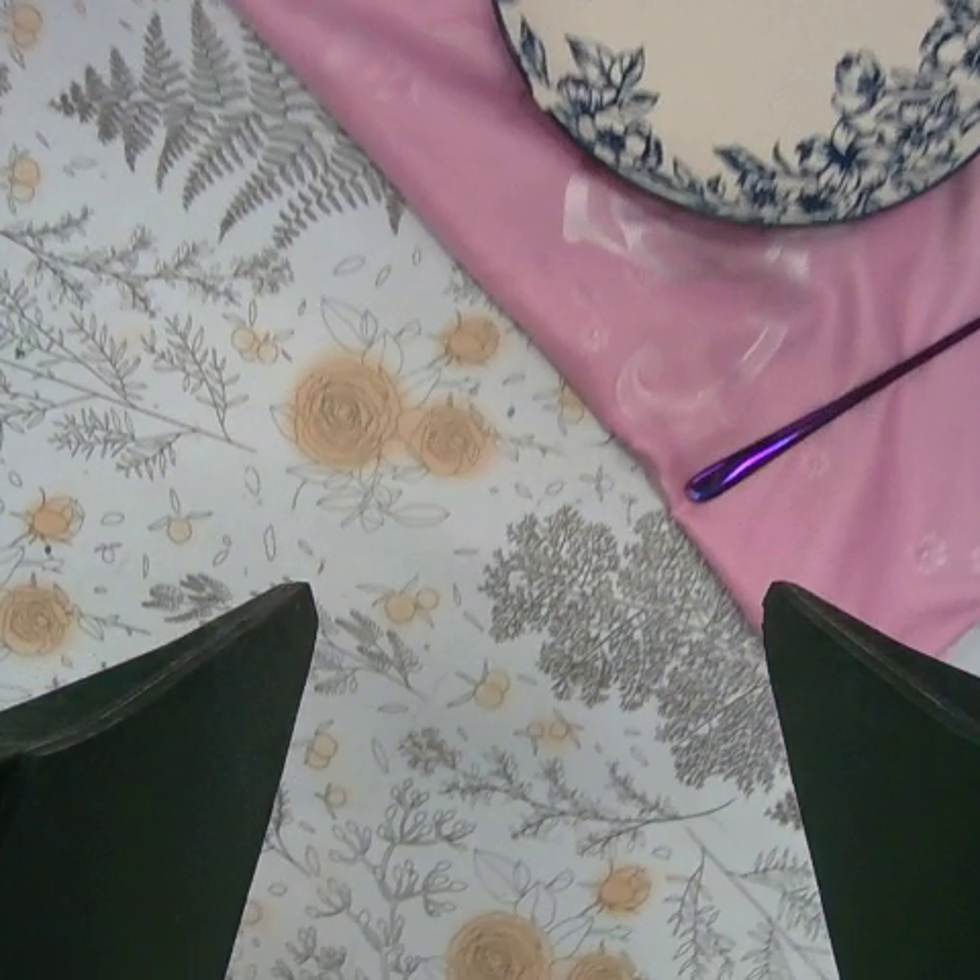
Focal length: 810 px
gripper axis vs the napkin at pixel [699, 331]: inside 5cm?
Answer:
No.
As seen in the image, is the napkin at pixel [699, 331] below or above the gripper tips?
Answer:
Above.
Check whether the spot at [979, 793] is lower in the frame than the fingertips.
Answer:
Yes.
